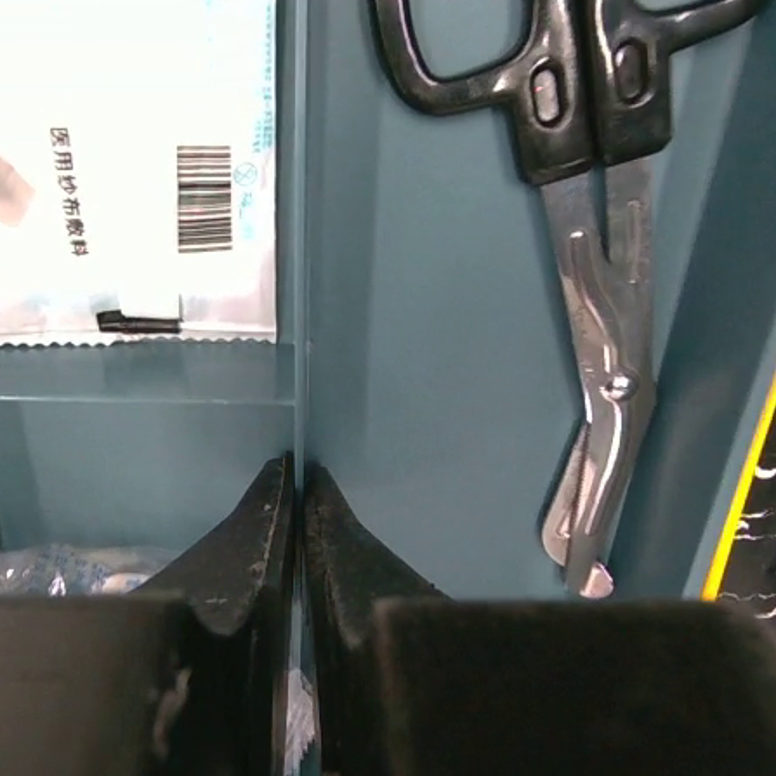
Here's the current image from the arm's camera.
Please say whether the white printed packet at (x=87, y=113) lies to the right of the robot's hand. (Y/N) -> N
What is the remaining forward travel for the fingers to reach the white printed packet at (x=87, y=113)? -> The forward offset of the white printed packet at (x=87, y=113) from the gripper's fingertips along the gripper's axis is 27 millimetres.
